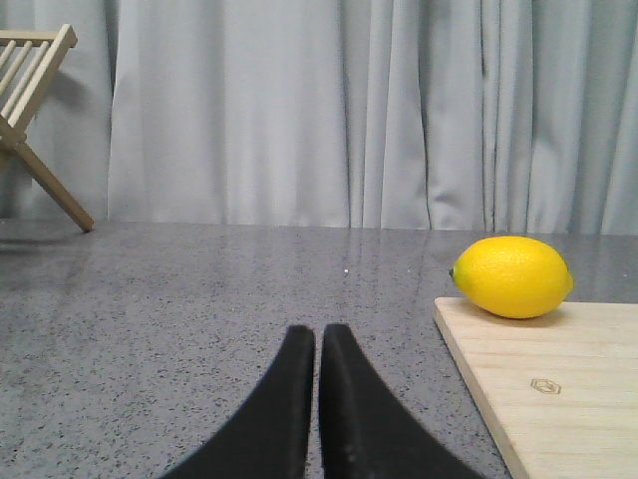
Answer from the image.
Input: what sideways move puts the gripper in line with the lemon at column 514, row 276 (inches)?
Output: right: 5.9
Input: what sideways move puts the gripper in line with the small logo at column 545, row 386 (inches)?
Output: right: 5.5
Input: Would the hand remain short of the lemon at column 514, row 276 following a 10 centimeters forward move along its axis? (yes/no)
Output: Yes
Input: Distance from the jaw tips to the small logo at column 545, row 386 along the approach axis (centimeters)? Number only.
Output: 14.7
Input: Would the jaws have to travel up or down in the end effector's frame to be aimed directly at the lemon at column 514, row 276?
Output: down
